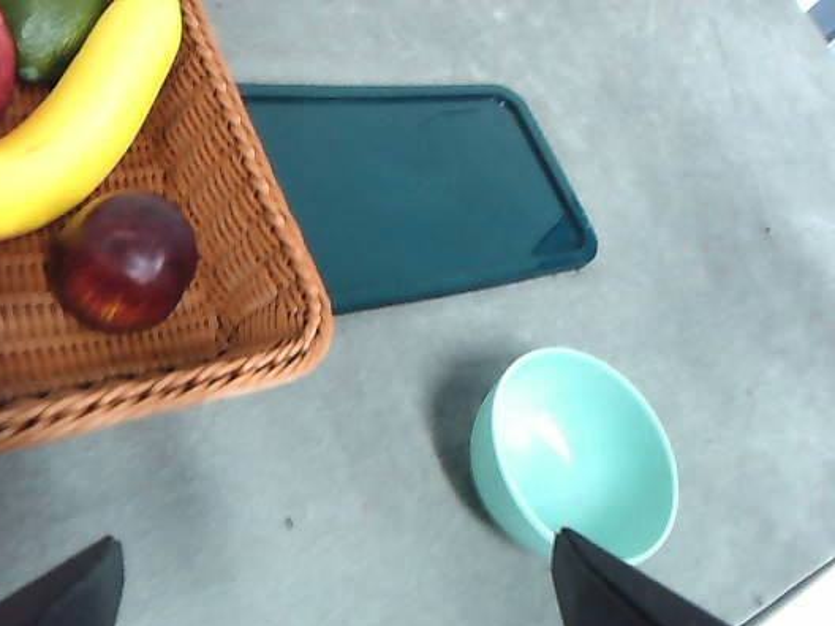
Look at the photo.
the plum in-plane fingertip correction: Left 3.6 inches / up 0.5 inches.
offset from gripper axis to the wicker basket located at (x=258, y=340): Left 1.6 inches / down 1.3 inches.
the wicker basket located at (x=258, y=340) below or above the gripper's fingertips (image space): Above.
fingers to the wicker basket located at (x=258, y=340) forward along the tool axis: 9.1 inches.
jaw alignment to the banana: Left 5.3 inches / up 2.4 inches.
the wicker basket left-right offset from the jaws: Left 1.6 inches.
